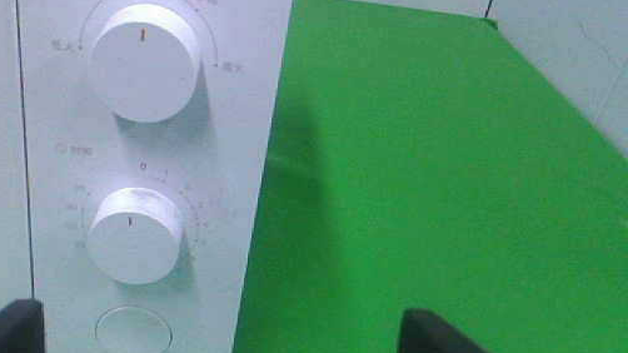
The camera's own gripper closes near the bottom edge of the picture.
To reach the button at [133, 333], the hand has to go left.
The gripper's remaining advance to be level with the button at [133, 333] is 0.142 m.
